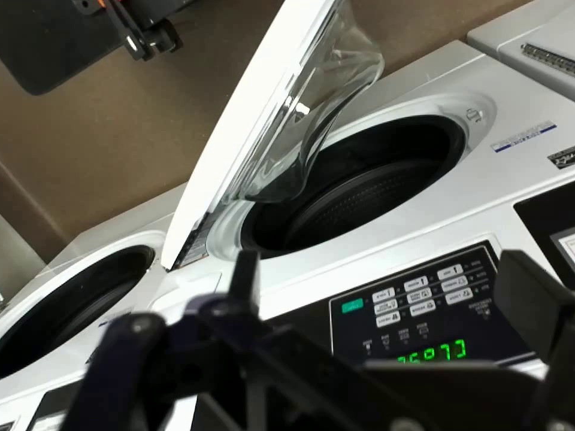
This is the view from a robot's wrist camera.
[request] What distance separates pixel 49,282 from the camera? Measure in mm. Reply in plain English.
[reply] Around 1155 mm.
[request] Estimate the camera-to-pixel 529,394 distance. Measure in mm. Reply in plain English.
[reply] It's about 89 mm away.
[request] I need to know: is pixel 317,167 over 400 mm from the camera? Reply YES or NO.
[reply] YES
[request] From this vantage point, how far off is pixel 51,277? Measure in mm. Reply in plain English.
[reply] It's 1207 mm away.
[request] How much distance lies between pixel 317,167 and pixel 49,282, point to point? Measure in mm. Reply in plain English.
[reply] Straight line: 760 mm.
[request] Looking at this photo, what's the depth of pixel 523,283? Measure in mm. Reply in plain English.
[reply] Maybe 142 mm.
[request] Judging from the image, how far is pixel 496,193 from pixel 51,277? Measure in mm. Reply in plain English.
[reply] About 1151 mm, straight-line.
